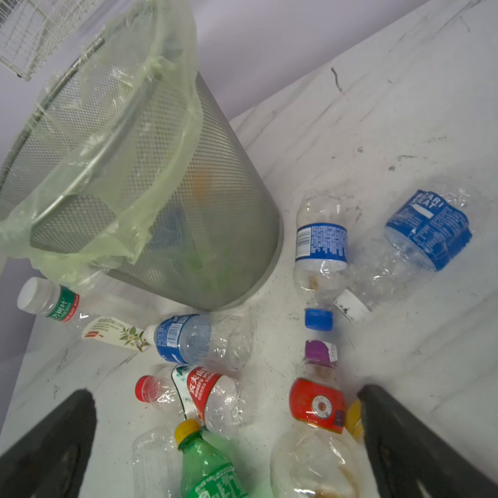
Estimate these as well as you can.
<question>how far r the fingers from the blue bottle label @ (x=434, y=225)
Options: 45.7 centimeters | 26.5 centimeters | 78.8 centimeters</question>
<answer>26.5 centimeters</answer>
<question>My fingers vs the red bottle label @ (x=316, y=400): how far apart, left to right?
Options: left 8.7 centimeters | right 8.7 centimeters</question>
<answer>right 8.7 centimeters</answer>
<question>How far is the green bottle from the fingertips, broken down into sideways, up-down and forward-back?
Options: left 1.1 centimeters, then up 23.8 centimeters, then forward 8.8 centimeters | left 1.1 centimeters, then down 23.8 centimeters, then forward 8.8 centimeters</question>
<answer>left 1.1 centimeters, then down 23.8 centimeters, then forward 8.8 centimeters</answer>
<question>What's the along-axis gap between the gripper tips and the red bottle label @ (x=316, y=400)?
Options: 10.5 centimeters | 6.9 centimeters | 24.3 centimeters | 16.0 centimeters</question>
<answer>10.5 centimeters</answer>
